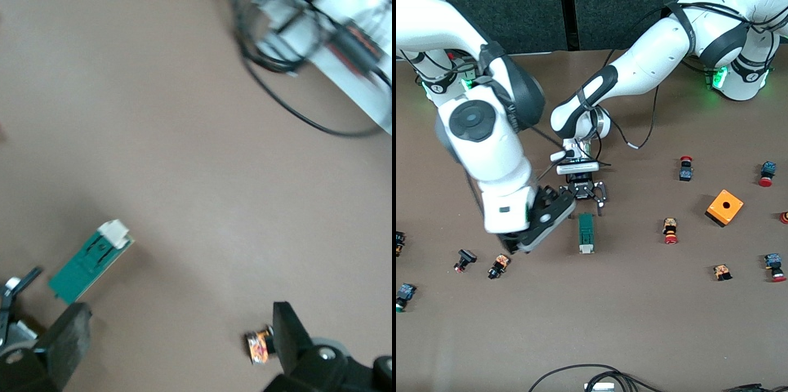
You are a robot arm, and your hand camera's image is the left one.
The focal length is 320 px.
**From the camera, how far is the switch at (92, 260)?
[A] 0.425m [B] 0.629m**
[A]

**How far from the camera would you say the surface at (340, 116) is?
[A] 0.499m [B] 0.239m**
[A]

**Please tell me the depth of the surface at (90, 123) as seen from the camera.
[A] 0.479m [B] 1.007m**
[A]

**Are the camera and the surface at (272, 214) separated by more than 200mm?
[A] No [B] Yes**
[B]

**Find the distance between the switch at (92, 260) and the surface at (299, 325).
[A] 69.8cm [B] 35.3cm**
[B]

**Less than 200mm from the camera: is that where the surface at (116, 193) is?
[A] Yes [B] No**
[B]

